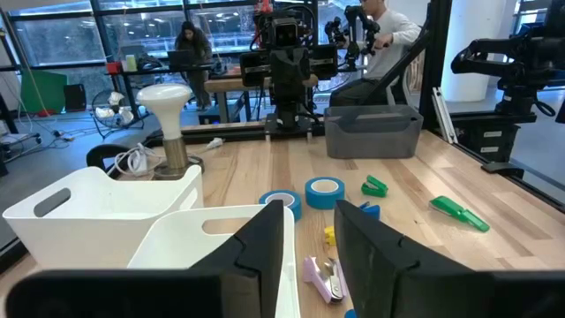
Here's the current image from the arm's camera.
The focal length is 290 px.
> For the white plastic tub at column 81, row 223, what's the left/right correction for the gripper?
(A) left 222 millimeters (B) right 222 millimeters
A
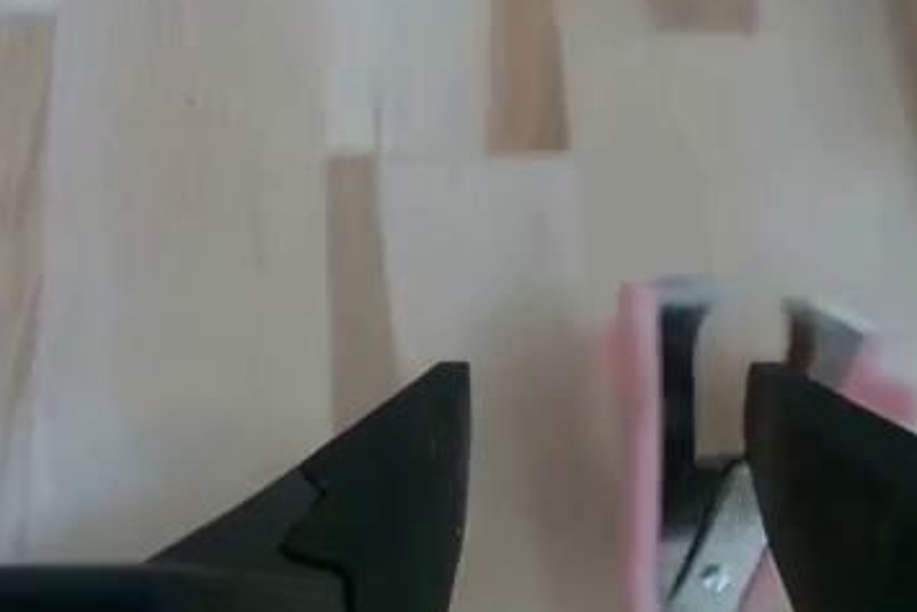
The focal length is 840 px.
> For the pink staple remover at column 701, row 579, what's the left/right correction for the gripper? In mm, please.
Right 16 millimeters
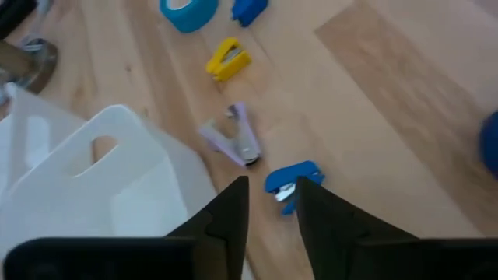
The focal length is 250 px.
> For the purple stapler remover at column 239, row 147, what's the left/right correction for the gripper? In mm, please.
Left 19 millimeters
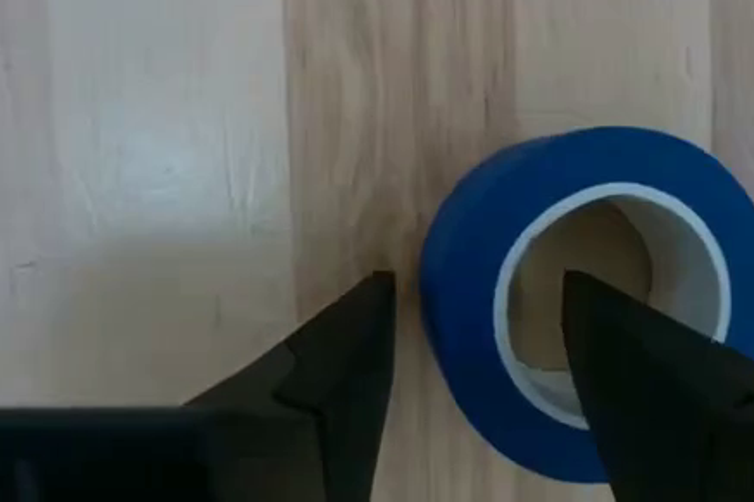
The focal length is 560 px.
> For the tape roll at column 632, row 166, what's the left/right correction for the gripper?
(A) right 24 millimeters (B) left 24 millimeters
A
